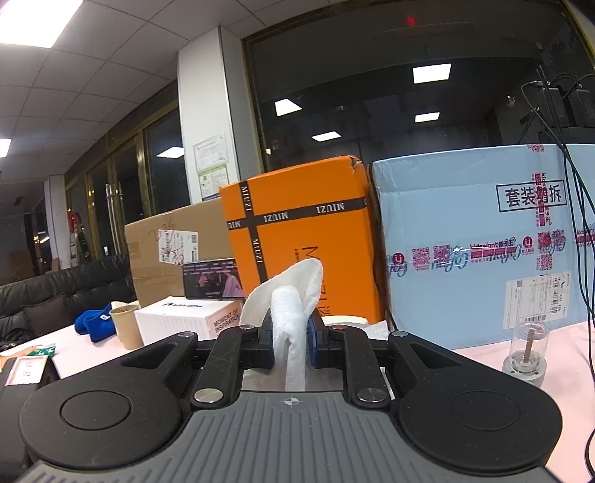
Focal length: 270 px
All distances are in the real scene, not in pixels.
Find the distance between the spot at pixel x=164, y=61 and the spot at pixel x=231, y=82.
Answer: roughly 0.92 meters
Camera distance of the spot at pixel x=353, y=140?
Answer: roughly 3.29 meters
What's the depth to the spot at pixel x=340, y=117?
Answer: roughly 3.18 meters
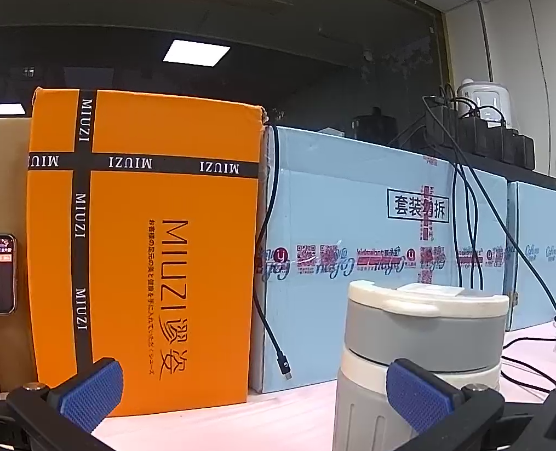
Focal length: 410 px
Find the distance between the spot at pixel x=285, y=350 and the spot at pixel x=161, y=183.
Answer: roughly 0.21 meters
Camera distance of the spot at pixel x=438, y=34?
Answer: roughly 2.88 meters
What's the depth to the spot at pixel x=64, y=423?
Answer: roughly 0.07 meters
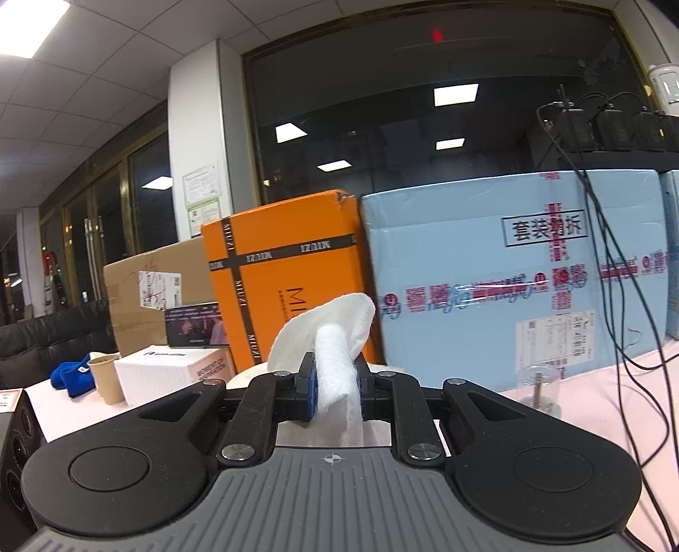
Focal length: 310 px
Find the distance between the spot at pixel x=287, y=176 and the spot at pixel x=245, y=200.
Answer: roughly 0.93 meters
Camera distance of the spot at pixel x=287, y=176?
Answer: roughly 2.84 meters
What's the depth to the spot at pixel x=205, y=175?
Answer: roughly 1.89 meters
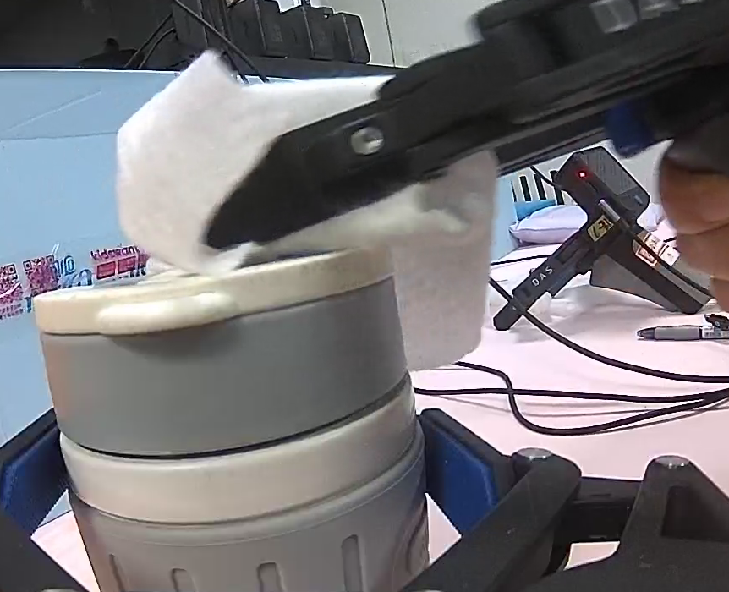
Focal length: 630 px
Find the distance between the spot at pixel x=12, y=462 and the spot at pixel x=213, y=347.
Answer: roughly 0.05 meters
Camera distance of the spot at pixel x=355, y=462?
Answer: roughly 0.11 meters
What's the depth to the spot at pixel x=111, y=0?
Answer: roughly 2.94 meters
